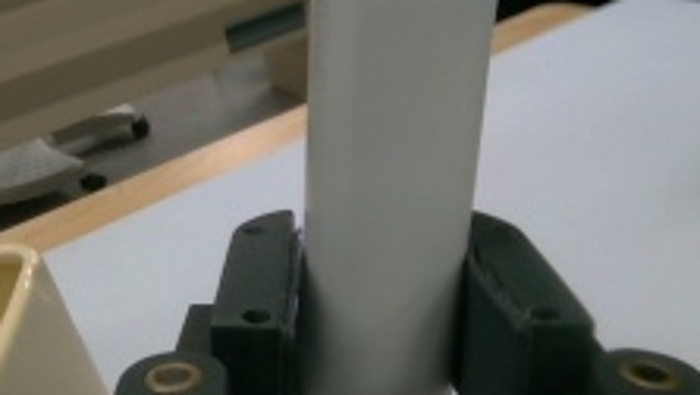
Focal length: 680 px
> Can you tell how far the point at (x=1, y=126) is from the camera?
Close to 1.33 m.
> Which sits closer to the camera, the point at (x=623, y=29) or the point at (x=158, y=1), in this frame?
The point at (x=623, y=29) is closest.
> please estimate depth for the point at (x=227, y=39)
The camera is 1.55 m from the point at (x=227, y=39).
